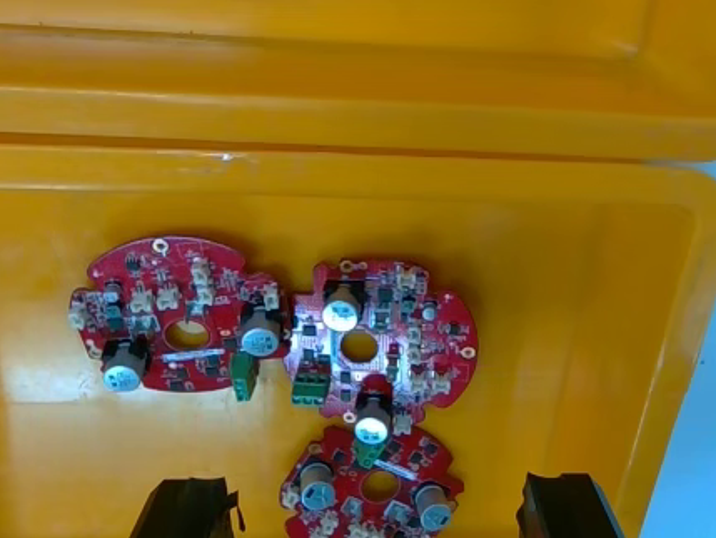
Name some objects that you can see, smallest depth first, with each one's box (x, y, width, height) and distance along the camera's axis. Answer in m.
1. red circuit board: [68, 236, 222, 157]; 0.272 m
2. red circuit board: [285, 259, 192, 175]; 0.294 m

